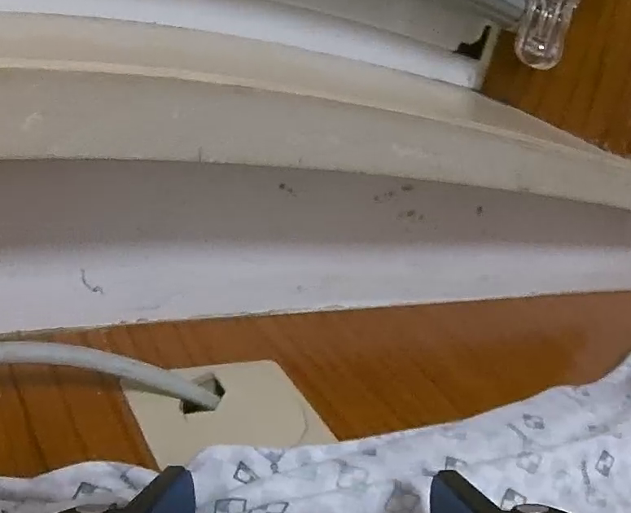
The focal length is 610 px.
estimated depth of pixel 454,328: 13 inches
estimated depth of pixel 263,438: 8 inches
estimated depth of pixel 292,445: 8 inches
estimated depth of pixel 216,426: 8 inches
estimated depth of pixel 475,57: 16 inches
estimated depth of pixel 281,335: 11 inches
